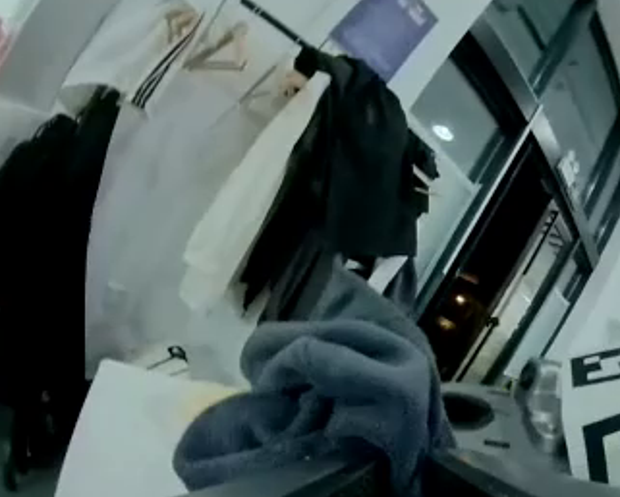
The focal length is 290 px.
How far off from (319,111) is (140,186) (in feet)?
2.084

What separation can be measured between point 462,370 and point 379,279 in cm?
193.1

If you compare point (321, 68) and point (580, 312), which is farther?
point (580, 312)

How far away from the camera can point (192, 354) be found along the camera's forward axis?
1162 millimetres

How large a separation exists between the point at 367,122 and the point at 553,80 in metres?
2.274

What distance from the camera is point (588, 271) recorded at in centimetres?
266.6

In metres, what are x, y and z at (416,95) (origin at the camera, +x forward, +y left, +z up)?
(1.167, -0.414, 0.674)

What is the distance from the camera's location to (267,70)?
889mm

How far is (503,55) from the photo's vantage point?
1.491 metres

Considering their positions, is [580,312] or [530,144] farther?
[580,312]

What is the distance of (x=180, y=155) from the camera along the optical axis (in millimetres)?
1006

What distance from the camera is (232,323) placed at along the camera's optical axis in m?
1.190

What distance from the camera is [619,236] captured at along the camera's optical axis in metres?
2.486

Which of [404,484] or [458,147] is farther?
[458,147]

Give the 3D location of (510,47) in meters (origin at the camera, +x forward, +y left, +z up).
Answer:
(1.715, -1.357, 1.622)

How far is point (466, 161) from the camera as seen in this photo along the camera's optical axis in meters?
1.849

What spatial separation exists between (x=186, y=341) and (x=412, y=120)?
1612 millimetres

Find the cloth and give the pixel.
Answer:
[325, 389]
